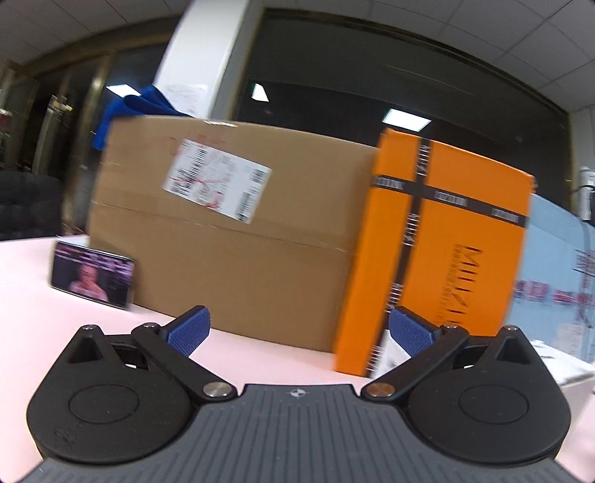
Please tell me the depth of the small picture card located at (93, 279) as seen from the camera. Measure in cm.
33.2 centimetres

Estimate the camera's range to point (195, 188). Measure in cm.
34.6 centimetres

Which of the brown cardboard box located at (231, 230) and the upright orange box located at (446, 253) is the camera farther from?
the brown cardboard box

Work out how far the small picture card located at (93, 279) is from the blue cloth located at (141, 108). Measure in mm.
271 millimetres

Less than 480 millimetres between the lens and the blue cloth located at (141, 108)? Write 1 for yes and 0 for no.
1

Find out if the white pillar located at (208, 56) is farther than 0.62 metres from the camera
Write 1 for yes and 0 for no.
1

